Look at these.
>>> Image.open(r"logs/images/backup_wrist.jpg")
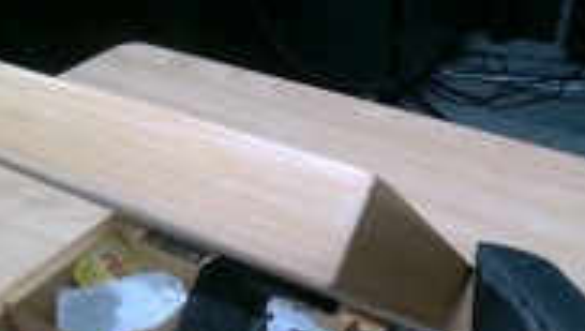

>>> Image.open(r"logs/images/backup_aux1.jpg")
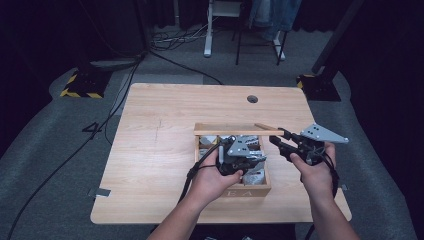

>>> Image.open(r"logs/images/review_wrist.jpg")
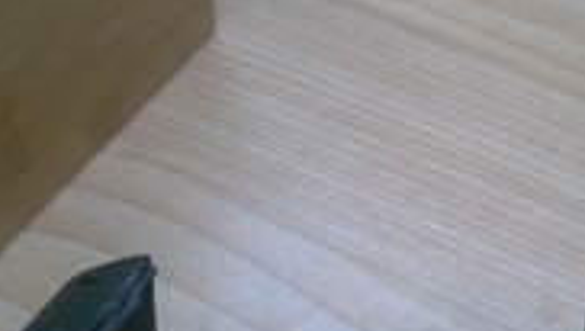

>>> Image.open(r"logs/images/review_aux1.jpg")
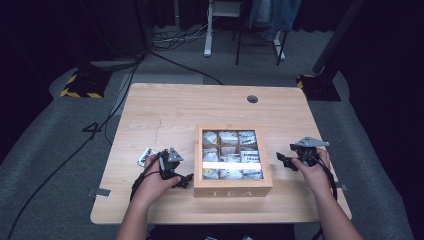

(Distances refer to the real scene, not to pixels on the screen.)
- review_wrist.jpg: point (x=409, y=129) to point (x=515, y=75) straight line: 0.04 m.
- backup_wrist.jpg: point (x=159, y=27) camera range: 1.64 m.
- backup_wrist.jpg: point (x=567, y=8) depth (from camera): 2.37 m.
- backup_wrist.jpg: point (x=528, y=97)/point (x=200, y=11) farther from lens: Point (x=528, y=97).
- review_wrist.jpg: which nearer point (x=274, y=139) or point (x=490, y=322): Point (x=490, y=322).
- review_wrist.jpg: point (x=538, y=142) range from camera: 0.17 m.
